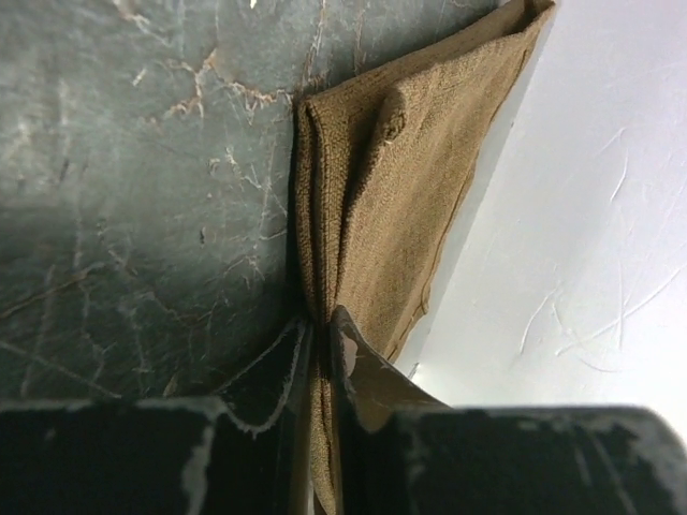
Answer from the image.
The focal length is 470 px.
Answer this for the image: the spot at (568, 131) closer to the camera than the spot at (261, 155)? no
Is the spot at (662, 202) more in the foreground than the spot at (306, 193)? no
i need the depth for the spot at (478, 420)
Tell me briefly. Somewhere near 33 mm.
Depth of the spot at (199, 366) from the viewer? Tell me briefly. It's roughly 101 mm from the lens.
